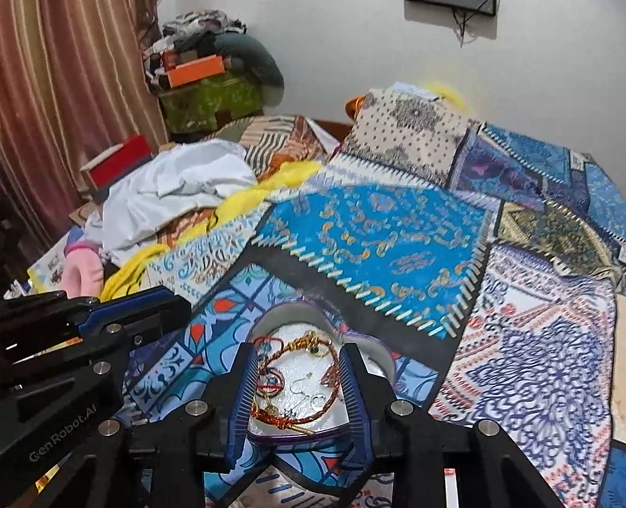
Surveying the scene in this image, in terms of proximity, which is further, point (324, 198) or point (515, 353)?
point (324, 198)

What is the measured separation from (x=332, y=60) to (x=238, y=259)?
143.9 centimetres

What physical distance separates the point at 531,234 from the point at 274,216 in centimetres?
34.3

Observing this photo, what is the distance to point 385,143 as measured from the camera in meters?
0.534

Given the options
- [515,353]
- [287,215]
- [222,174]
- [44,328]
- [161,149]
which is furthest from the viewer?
[161,149]

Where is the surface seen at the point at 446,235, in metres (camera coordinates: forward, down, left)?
(0.298, -0.022, -0.146)

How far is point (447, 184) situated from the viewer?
0.486m

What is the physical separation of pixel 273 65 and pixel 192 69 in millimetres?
441

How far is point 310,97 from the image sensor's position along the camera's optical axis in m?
1.504

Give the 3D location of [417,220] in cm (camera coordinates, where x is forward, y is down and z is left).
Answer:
(32.3, -4.0, -12.0)

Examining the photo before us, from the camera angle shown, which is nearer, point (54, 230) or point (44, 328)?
point (44, 328)

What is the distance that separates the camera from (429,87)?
116.2 cm

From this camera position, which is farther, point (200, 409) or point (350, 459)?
point (350, 459)

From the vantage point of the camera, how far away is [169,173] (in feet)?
2.323

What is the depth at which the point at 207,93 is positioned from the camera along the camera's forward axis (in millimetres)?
1248

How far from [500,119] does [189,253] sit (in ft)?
4.664

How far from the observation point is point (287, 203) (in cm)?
31.8

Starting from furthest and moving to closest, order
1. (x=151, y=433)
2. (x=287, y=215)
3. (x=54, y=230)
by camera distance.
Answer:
1. (x=54, y=230)
2. (x=287, y=215)
3. (x=151, y=433)

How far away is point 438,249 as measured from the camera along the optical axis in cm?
27.4

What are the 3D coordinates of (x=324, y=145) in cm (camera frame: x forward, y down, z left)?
(93.6, -36.3, -4.3)

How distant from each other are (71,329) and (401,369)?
213 millimetres

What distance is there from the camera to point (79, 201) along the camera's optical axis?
1.247 metres

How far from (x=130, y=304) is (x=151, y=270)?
0.747 feet
